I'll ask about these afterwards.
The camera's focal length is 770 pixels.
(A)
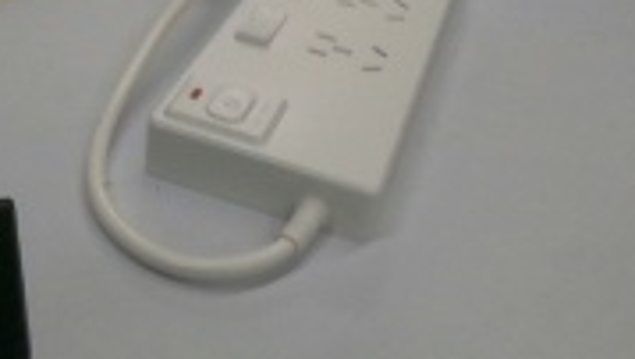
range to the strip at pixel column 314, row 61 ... 31cm
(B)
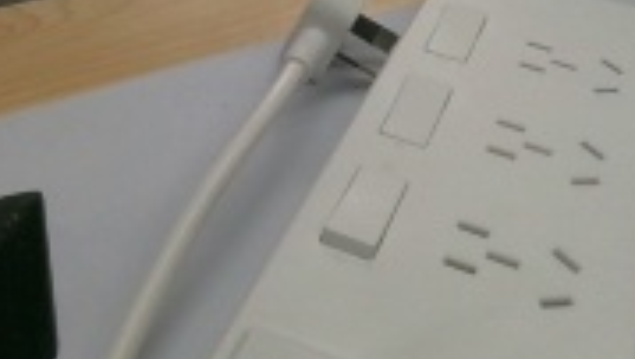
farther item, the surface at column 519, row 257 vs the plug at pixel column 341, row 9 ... the plug at pixel column 341, row 9
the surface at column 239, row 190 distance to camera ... 23cm
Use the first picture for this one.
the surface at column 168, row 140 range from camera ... 27cm
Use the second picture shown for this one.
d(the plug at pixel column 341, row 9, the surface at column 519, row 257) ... 10cm
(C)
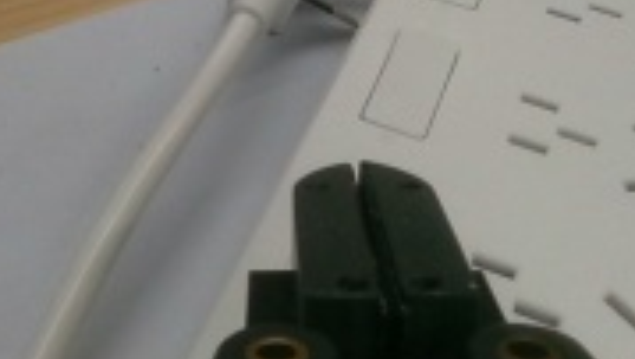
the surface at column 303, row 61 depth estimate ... 20cm
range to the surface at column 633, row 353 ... 13cm
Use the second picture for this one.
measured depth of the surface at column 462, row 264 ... 19cm
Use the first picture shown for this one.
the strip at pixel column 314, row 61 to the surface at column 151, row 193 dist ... 9cm
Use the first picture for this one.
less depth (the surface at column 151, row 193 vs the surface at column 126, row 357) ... the surface at column 126, row 357
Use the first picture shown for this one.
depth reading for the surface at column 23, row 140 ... 29cm
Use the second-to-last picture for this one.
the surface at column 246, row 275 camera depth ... 21cm
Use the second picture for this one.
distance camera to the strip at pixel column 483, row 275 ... 19cm
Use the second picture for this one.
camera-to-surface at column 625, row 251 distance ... 20cm
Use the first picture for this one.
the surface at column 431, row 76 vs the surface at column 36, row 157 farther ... the surface at column 431, row 76
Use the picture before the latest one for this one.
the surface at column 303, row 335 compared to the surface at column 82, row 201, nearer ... the surface at column 303, row 335
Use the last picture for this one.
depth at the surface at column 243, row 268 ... 12cm
